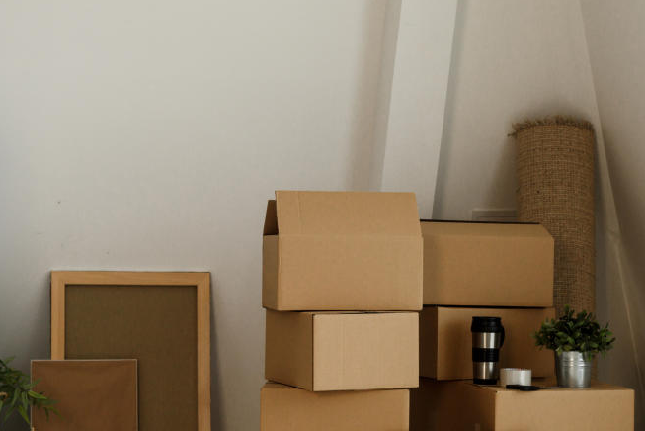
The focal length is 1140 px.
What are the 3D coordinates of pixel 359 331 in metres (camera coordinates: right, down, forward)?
(0.11, 0.33, 3.30)

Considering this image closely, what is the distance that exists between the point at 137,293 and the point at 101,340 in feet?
0.70

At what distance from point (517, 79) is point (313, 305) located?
1401 millimetres

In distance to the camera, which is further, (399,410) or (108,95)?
(108,95)

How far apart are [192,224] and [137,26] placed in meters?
0.75

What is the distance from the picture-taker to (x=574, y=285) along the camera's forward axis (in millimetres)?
4153

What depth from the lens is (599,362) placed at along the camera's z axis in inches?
176

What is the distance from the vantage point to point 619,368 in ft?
14.9

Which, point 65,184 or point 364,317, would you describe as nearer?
point 364,317

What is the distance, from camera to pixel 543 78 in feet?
13.9

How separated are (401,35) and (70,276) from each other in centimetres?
146

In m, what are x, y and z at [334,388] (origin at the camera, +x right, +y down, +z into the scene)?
(0.03, 0.49, 3.28)

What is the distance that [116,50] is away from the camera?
398cm

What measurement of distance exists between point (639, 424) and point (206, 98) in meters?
2.19

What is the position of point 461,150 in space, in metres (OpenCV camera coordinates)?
(0.53, -0.25, 4.34)

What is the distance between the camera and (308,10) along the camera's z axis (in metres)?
4.04

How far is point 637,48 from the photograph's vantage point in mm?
3791

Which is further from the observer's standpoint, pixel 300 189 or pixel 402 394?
pixel 300 189

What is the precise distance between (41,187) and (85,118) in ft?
0.94

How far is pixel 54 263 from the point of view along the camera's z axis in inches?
165

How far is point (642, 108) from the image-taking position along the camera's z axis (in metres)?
3.90
